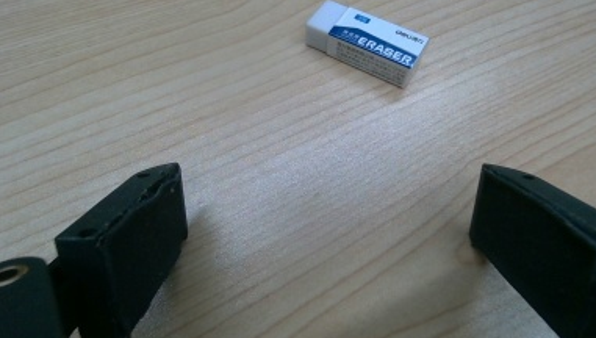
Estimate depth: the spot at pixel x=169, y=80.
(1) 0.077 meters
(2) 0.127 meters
2
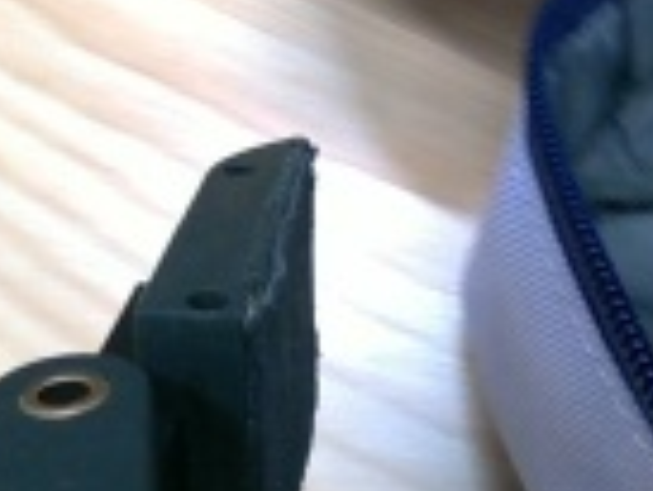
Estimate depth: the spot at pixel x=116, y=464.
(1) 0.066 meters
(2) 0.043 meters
1
